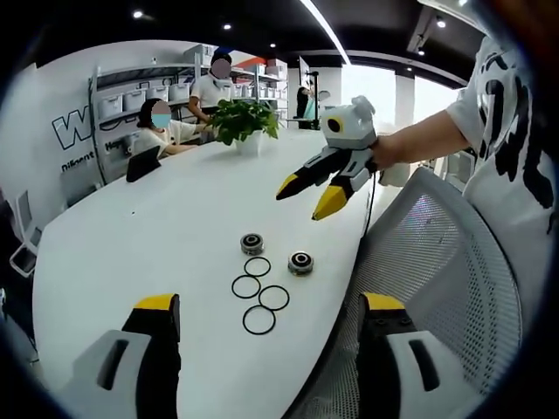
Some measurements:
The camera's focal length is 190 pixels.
Tell me the distance from the viewpoint to pixel (300, 63). Use centimetres. Digits only.
150.7
What is the distance between the camera and pixel (260, 70) (centimetres)? Digits only.
301.2
Please determine how far apart pixel (127, 182) and pixel (152, 281) are. Use centimetres. Digits only.
74.1
Is pixel (148, 260) more remote from the camera than pixel (127, 182)?
no
Tell me how far it is between pixel (357, 147) and pixel (148, 260). Use centimetres. Digits only.
42.6
Pixel (340, 221) is how far from pixel (300, 63) (centimetres)? Digits only.
197.9
Of pixel (340, 221) and pixel (152, 281), which sits deeper in the scene?
pixel (340, 221)
How much distance separates the camera from pixel (357, 147) (centimetres)? Digits only.
24.2
